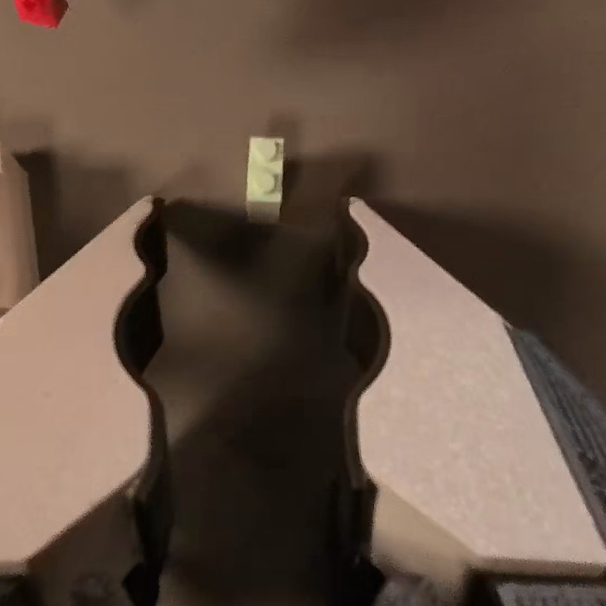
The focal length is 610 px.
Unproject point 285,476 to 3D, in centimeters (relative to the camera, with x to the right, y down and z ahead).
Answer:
(-0.5, 3.9, 14.0)

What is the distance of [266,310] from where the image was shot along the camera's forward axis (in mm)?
148

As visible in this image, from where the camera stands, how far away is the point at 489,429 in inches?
3.18

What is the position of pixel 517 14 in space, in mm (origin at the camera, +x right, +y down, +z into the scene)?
(60, -82, 172)

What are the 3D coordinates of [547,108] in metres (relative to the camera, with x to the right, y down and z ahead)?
(0.065, -0.053, 0.166)

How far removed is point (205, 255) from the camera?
15.0 centimetres

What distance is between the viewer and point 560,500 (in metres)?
0.07

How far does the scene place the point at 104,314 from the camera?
95 millimetres

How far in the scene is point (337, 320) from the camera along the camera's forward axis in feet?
0.49

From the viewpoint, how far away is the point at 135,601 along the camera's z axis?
130mm

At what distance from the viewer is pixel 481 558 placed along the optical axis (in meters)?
0.07

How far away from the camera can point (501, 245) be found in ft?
0.52
